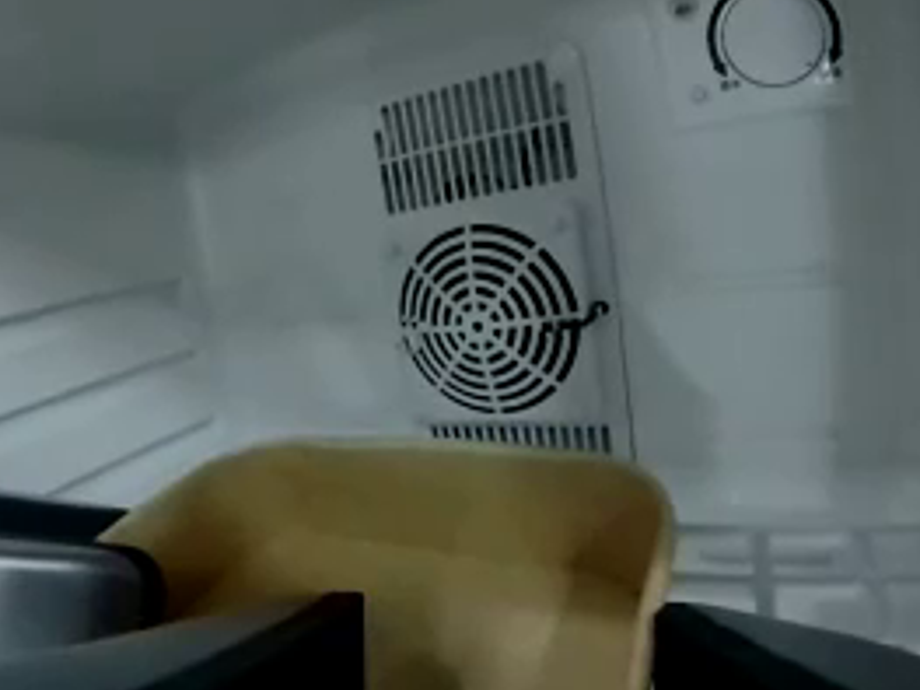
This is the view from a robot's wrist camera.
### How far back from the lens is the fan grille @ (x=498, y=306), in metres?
0.207 metres

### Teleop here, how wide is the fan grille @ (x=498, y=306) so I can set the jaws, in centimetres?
7.9 centimetres

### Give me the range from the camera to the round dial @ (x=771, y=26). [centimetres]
15.2 centimetres

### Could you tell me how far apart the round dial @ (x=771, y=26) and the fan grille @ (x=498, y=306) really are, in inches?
5.6 inches

